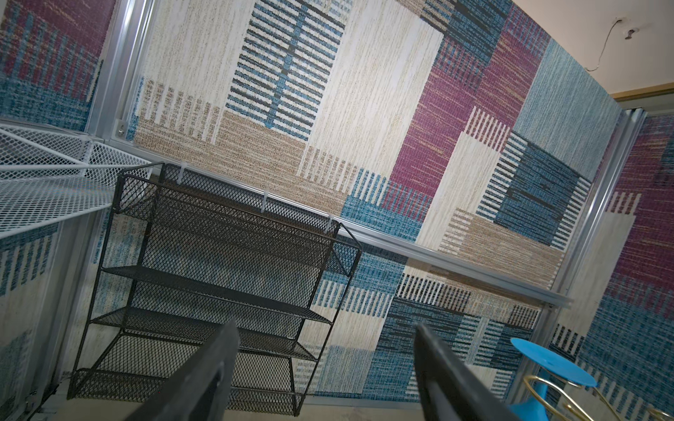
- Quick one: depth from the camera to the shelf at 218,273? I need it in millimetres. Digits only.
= 465
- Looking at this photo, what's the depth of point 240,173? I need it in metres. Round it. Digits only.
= 0.45
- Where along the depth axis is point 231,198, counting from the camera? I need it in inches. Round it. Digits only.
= 17
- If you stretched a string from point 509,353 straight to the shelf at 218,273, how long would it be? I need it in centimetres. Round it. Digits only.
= 92
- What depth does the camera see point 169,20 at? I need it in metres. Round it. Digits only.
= 0.38
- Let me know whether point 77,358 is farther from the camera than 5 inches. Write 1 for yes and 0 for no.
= 1
